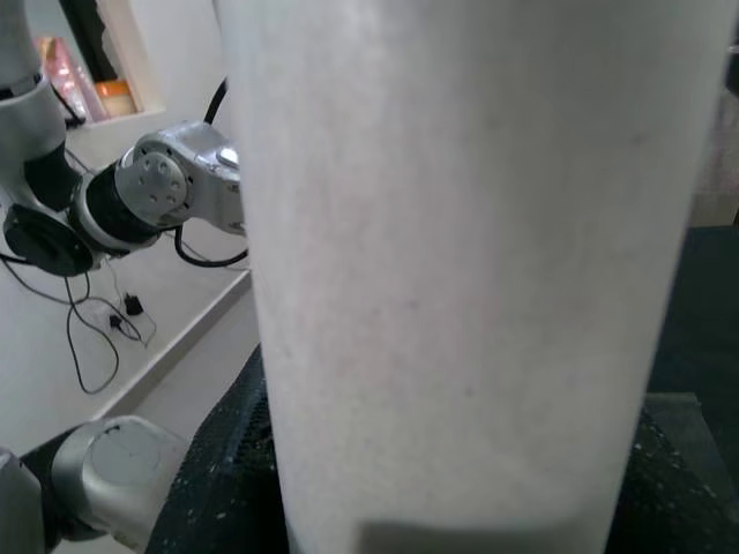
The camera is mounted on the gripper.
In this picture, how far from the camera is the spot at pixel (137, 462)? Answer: 34 centimeters from the camera.
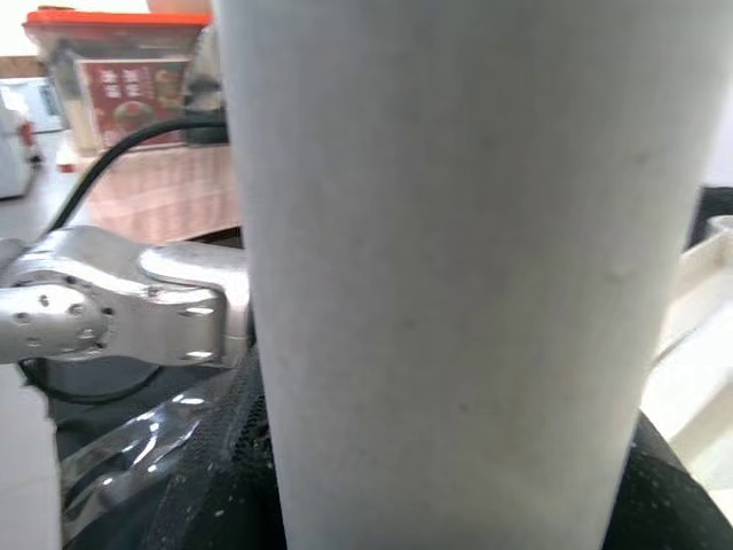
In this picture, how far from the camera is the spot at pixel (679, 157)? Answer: 5 centimeters from the camera.
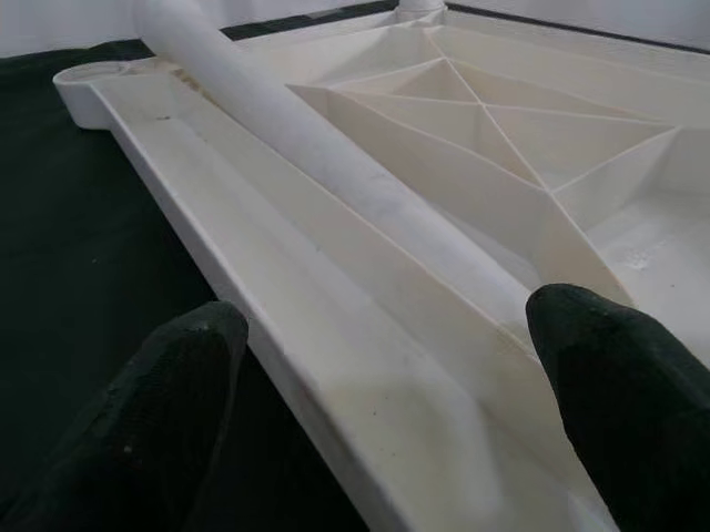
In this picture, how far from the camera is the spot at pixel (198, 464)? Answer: 7 centimeters from the camera.
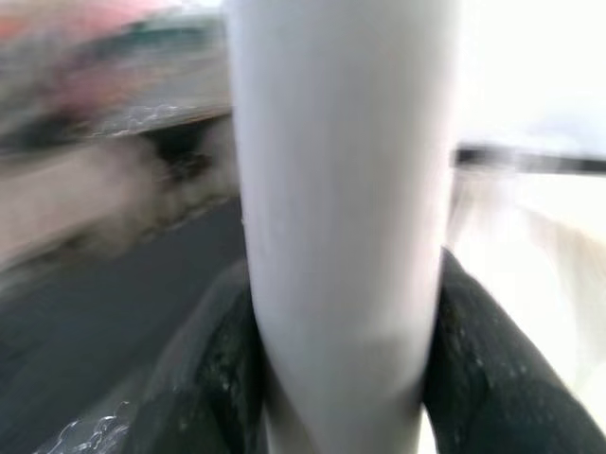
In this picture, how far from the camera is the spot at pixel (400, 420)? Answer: 7 centimeters from the camera.
